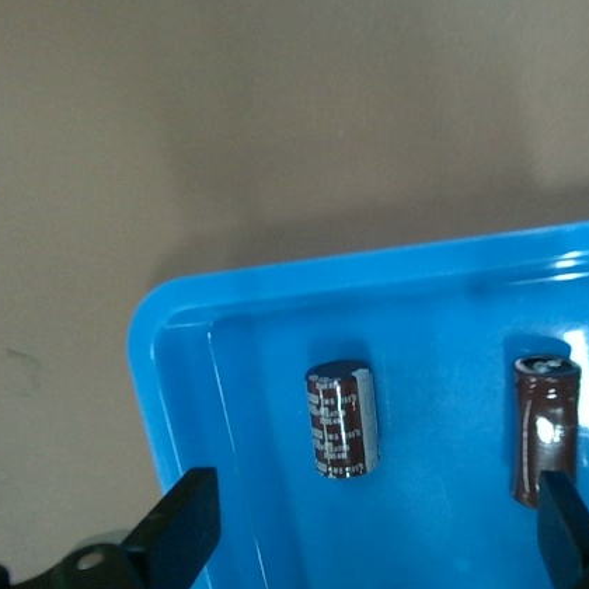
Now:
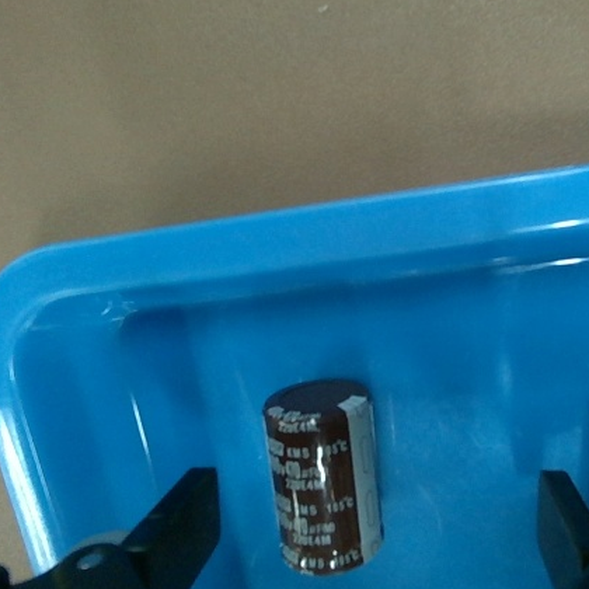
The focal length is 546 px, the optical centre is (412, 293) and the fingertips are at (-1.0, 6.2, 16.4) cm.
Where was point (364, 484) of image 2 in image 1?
[367, 422]
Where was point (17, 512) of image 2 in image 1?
[150, 446]
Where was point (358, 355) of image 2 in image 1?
[364, 344]
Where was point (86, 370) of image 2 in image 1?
[191, 354]
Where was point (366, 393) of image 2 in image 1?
[369, 367]
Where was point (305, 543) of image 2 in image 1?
[331, 458]
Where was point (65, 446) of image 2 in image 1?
[179, 403]
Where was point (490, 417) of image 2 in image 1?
[445, 381]
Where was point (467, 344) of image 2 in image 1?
[431, 336]
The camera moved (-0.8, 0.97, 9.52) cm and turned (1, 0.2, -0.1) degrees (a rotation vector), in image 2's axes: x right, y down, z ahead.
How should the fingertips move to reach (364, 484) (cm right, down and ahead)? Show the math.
Same point in image 1: (367, 422)
Lens distortion: small
Corrected for the turn = (367, 422) rotated by (-1, -0.2, 0.1) degrees = (365, 432)
Parallax in y = 432 - 484 = -52 px
Pixels from centre = 432 - 293 = 139 px
Depth = (focal length × move down - pixels from centre × move ahead) / parallax = (546 × 0.97 - 139 × 9.52) / (-52) = (529.62 - 1323.28) / (-52) = -793.66 / (-52) = 15.3 cm
Right of the camera = (x - centre x) × depth / focal length = (364 - 412) × 15.3 / 546 = -1.3 cm
Down from the camera = (y - centre y) × depth / focal length = (484 - 293) × 15.3 / 546 = 5.4 cm
From the fingertips = (right, down, depth) - fingertips = (-1.3, 5.4, 15.3) - (-1.0, 6.2, 16.4) = (-0.3, -0.8, -1.1) cm
Between the fingers? yes
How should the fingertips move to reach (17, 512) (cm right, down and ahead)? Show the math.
Same point in image 1: (150, 446)
Lens distortion: small
Corrected for the turn = (150, 446) rotated by (-1, -0.2, 0.1) degrees = (146, 456)
Parallax in x = 146 - 17 = 129 px
Pixels from centre = 146 - 412 = -266 px
Depth = (focal length × move right - pixels from centre × move ahead) / parallax = (546 × (-0.8) - (-266) × 9.52) / 129 = (-436.8 - (-2532.32)) / 129 = 2095.52 / 129 = 16.2 cm
Right of the camera ≈ -11.9 cm
Down from the camera ≈ 6.6 cm
From the fingertips = (right, down, depth) - fingertips = (-11.9, 6.6, 16.2) - (-1.0, 6.2, 16.4) = (-10.9, 0.4, -0.2) cm
Between the fingers? no
